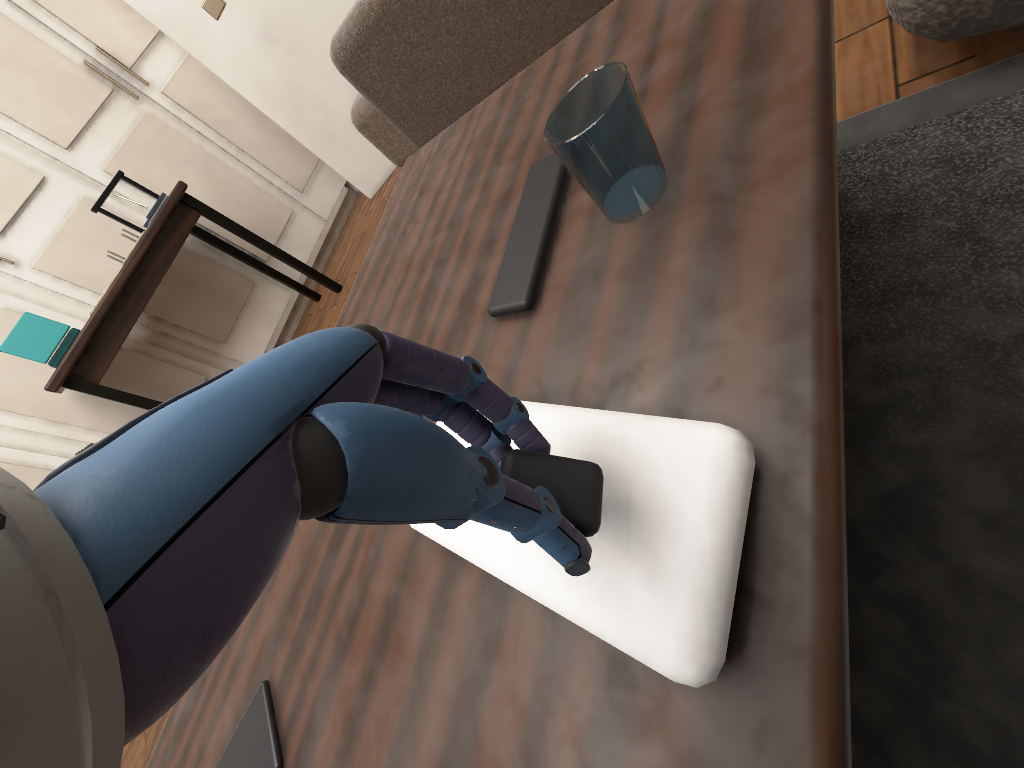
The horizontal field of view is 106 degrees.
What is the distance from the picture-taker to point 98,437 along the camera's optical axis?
71.05 inches

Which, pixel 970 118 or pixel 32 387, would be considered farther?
pixel 32 387

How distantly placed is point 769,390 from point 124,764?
2.776m

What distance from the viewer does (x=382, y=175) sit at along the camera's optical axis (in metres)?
2.478

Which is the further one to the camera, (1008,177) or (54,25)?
(54,25)

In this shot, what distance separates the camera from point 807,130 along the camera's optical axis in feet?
0.818

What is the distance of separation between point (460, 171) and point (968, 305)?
0.708 m

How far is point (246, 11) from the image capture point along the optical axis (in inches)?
71.97

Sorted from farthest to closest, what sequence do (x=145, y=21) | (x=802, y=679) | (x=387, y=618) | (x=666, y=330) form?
1. (x=145, y=21)
2. (x=387, y=618)
3. (x=666, y=330)
4. (x=802, y=679)

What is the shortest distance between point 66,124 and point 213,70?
2.255 feet

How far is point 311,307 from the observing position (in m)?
2.489

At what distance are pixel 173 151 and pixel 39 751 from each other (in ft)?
9.606

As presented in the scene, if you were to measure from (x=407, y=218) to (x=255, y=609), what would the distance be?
614 mm

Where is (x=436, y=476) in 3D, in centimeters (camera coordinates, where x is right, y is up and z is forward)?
(-2.0, -2.4, 9.9)

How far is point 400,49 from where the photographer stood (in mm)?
1484

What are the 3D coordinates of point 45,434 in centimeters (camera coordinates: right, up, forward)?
(-206.9, -22.4, 169.6)

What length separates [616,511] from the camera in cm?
19.7

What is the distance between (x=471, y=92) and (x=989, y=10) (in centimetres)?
151.8

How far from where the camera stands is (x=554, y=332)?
326 mm

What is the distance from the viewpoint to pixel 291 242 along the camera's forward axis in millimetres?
2447

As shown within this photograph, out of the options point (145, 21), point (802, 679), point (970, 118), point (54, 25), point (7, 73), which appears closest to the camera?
point (802, 679)

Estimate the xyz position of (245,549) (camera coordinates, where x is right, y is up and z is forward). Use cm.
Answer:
(-4.3, -2.6, 6.1)

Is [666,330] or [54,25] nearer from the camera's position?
[666,330]
